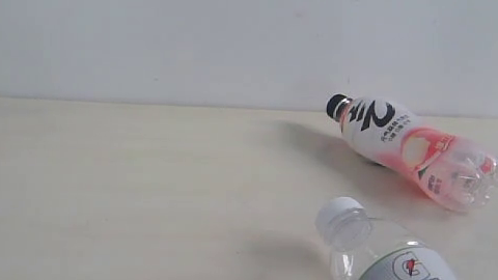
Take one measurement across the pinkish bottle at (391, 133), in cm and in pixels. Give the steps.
True span: about 20.7 cm
Edge pixels: (333, 96), (488, 194)
Span in the image = sqrt((488 - 333)^2 + (194 - 96)^2) = 183 px
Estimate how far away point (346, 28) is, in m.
0.631
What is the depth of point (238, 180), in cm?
51.9
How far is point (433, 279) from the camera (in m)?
0.286
